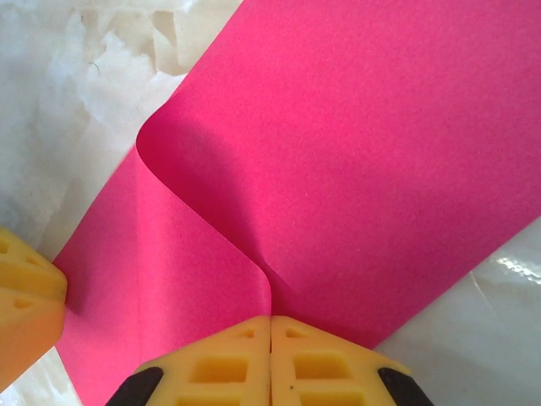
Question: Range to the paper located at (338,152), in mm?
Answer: approx. 86 millimeters

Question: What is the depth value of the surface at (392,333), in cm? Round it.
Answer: approx. 8 centimeters

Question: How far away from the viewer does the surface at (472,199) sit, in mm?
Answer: approx. 75 millimeters

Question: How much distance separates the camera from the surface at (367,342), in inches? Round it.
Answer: approx. 3 inches

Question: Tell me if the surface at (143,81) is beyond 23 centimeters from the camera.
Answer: no

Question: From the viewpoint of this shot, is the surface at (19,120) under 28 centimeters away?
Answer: yes

